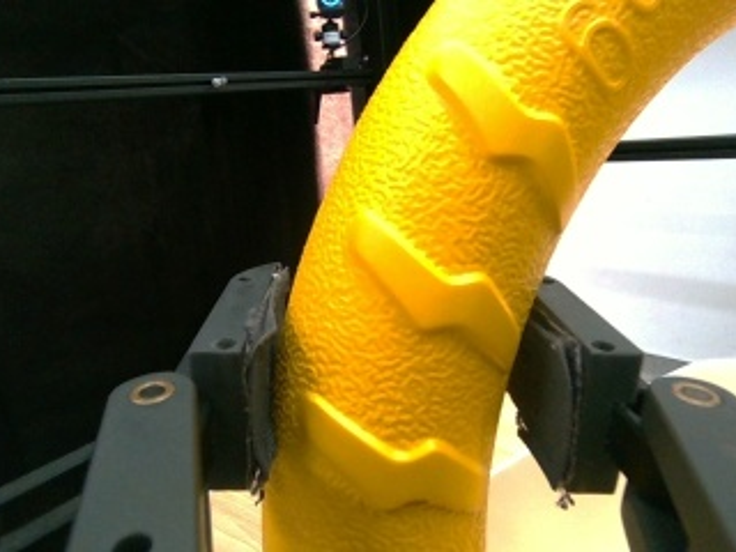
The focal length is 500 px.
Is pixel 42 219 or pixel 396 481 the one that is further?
pixel 42 219

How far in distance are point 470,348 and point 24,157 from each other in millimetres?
1060

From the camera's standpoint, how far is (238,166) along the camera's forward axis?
120.5 centimetres

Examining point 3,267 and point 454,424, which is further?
point 3,267

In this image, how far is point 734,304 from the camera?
148.9 cm

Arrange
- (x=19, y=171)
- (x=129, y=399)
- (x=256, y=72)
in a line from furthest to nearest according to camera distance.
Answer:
(x=256, y=72) → (x=19, y=171) → (x=129, y=399)

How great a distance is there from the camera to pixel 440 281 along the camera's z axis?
0.240 ft

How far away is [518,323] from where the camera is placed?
0.267 ft

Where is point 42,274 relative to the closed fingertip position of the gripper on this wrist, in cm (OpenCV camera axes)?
(-63.6, -0.9, 82.8)

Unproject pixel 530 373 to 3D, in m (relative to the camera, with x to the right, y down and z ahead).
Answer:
(0.028, 0.017, 0.086)

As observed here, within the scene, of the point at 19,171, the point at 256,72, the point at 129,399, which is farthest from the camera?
the point at 256,72

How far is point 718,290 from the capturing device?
4.923 feet

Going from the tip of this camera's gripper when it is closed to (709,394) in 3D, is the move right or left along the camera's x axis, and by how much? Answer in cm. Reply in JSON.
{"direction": "right", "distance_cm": 4.2}

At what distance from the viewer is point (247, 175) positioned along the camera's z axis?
1.234m

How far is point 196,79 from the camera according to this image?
986 millimetres

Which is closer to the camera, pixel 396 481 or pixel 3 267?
pixel 396 481

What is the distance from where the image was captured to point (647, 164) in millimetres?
1523

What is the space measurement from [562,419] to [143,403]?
0.200 feet

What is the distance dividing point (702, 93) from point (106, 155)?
1465 millimetres

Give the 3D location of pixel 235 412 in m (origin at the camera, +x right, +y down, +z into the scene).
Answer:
(-0.020, 0.020, 0.073)

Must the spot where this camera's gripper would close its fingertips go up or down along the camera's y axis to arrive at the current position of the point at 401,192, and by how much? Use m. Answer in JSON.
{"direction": "up", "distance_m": 0.019}

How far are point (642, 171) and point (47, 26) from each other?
61.39 inches

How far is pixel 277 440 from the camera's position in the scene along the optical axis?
0.279 feet

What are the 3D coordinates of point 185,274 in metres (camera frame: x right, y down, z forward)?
(-0.428, -0.003, 1.154)

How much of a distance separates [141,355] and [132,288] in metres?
0.156

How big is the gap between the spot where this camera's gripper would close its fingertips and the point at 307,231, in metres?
1.343
